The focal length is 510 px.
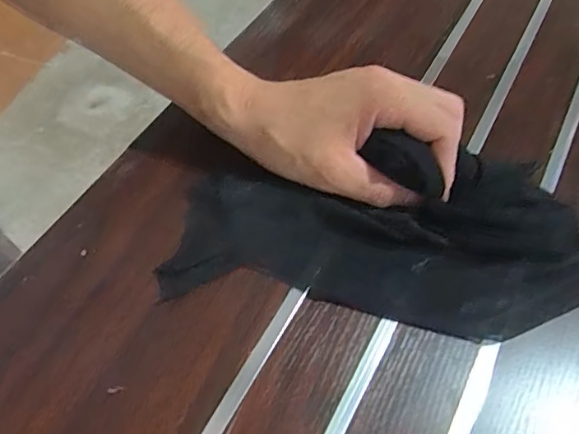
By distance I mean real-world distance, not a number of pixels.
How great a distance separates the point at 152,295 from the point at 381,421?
0.135m

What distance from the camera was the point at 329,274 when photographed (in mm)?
288

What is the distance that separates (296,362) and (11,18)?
176.2cm

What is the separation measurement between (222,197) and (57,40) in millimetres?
1536

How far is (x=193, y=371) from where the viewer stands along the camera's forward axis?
0.836ft

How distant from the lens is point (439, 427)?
0.249 meters

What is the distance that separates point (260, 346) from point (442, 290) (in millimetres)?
104

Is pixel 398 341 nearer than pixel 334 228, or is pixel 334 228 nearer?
pixel 398 341

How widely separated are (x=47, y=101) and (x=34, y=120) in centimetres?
7.4

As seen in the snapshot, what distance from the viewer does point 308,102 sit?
0.950 feet

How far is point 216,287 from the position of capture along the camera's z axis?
0.280 m

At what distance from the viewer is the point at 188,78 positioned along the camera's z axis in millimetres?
295

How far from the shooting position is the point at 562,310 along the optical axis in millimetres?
282

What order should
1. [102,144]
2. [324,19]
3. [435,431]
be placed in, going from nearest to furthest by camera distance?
[435,431]
[324,19]
[102,144]

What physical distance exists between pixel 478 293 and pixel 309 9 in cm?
27.0

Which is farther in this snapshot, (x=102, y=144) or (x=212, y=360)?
(x=102, y=144)

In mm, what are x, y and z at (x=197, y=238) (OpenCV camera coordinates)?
(-54, 13, 297)

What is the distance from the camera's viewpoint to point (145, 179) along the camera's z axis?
322 mm

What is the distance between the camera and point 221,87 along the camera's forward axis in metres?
0.295

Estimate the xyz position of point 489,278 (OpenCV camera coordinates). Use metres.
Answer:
(0.109, 0.033, 0.286)

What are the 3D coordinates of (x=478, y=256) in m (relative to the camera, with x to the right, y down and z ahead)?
(0.104, 0.022, 0.290)

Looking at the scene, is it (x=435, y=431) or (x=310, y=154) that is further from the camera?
(x=310, y=154)

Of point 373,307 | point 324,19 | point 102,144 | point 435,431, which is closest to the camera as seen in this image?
point 435,431
